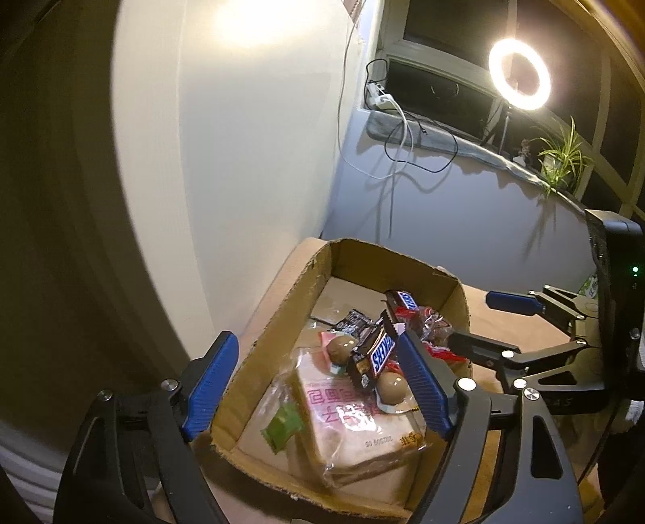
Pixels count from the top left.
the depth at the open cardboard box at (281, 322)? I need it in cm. Approximately 20.5 cm.
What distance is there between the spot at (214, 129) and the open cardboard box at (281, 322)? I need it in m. Estimated: 0.156 m.
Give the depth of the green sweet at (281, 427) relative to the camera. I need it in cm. It's roughly 15.0 cm from the lens.
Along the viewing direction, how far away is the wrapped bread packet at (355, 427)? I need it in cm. Depth: 14.8 cm.
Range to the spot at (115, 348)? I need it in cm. I'd say 17.6 cm.
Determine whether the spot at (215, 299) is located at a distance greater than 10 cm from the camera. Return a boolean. True
